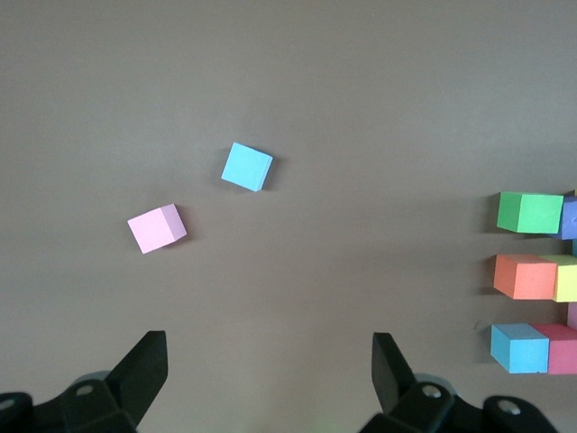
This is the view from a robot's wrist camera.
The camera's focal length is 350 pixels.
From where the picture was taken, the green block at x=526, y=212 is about 21.0 in away.
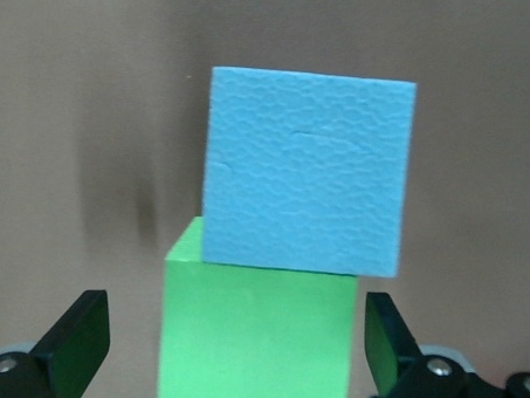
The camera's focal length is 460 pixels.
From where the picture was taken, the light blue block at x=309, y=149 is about 5.3 in away.
